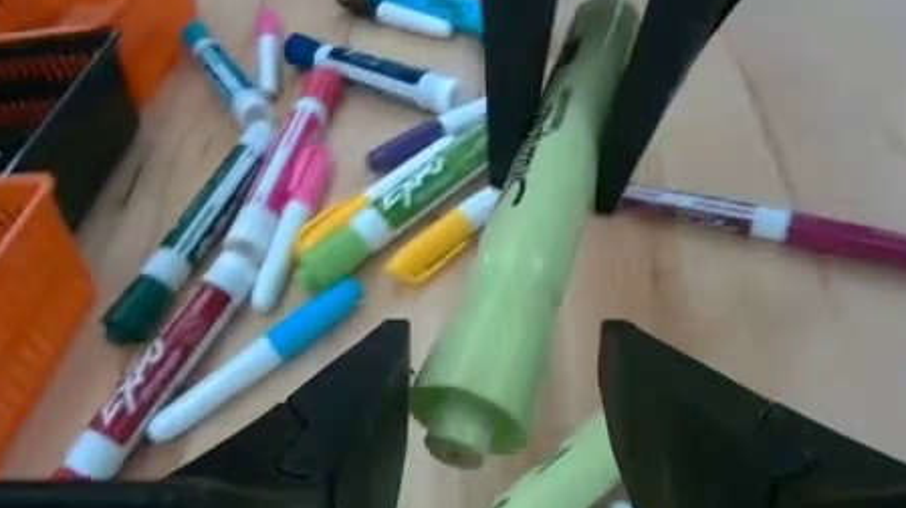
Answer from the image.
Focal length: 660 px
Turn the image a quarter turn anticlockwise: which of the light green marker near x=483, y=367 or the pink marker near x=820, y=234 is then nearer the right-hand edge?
the light green marker

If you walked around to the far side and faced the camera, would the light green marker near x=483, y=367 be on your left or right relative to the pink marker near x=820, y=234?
right

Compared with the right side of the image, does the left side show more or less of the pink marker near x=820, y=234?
less

